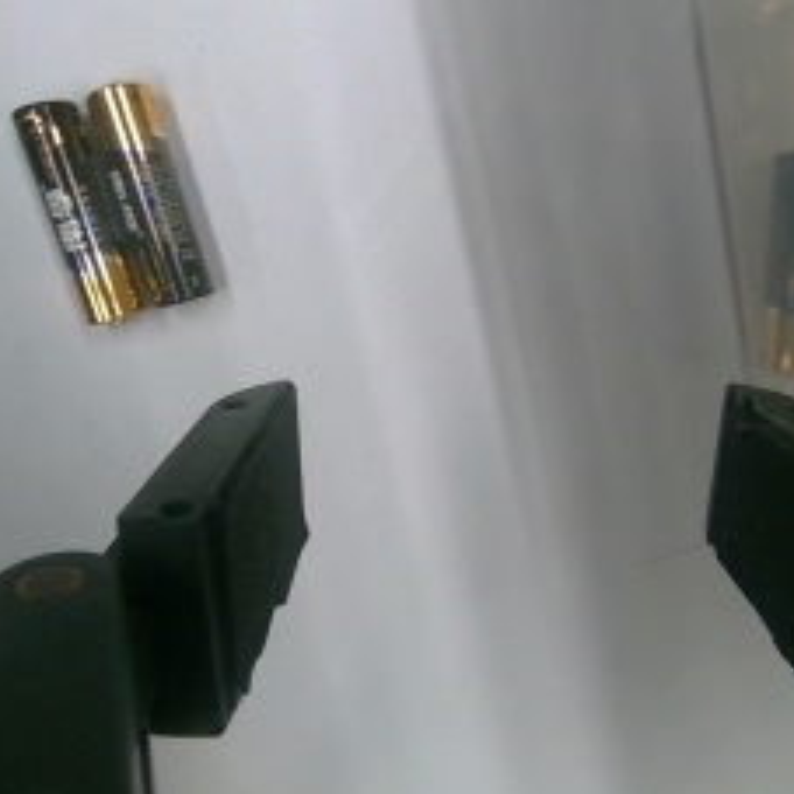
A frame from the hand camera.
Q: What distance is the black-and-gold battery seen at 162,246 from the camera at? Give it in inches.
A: About 6.8 inches from the camera.
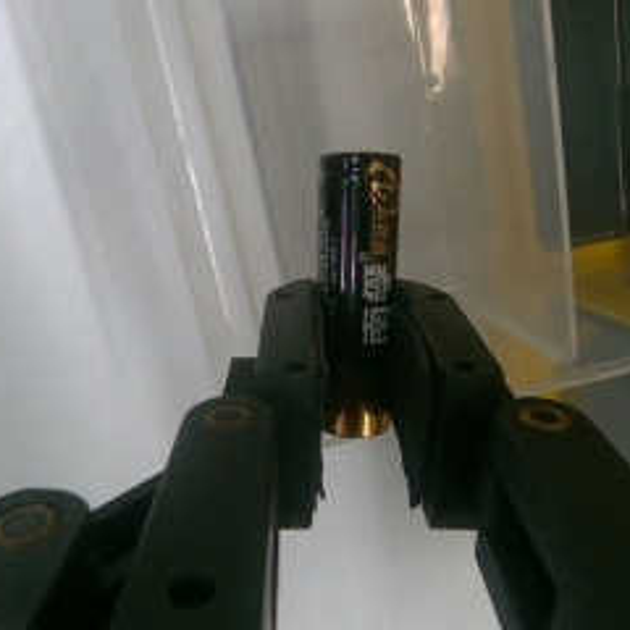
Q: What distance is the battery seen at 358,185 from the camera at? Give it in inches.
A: About 3.7 inches from the camera.
